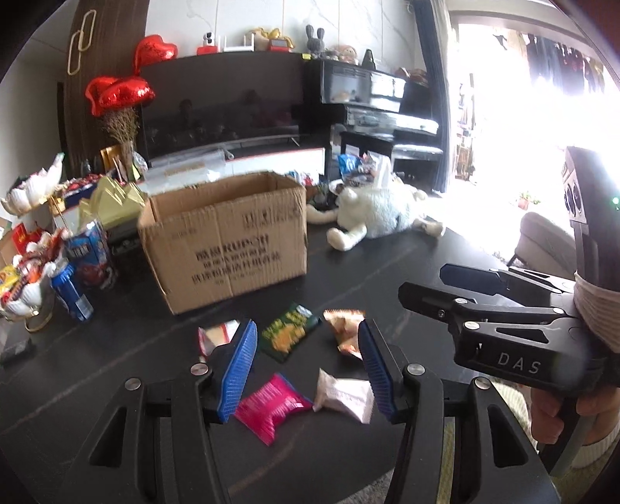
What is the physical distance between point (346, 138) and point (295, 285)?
2.04 metres

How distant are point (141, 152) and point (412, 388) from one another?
1.79 m

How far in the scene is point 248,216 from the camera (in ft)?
0.99

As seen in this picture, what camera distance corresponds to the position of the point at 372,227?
0.49 metres

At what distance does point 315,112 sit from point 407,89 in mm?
1067

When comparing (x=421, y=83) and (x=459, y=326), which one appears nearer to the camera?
(x=459, y=326)

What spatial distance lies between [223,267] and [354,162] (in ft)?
1.80

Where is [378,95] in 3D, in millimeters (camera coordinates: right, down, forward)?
(623, -1471, 1638)

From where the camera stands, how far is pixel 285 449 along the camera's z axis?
19.0 cm

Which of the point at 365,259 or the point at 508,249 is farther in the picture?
the point at 508,249

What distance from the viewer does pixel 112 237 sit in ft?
1.19

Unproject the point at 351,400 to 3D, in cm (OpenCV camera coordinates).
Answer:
(4.7, 14.5, 22.0)

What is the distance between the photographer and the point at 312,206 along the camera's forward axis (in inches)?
22.08

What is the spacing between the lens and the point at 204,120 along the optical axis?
131.6 cm

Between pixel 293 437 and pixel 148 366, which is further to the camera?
pixel 148 366

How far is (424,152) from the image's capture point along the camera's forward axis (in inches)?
67.99

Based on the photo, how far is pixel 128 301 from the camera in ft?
1.13
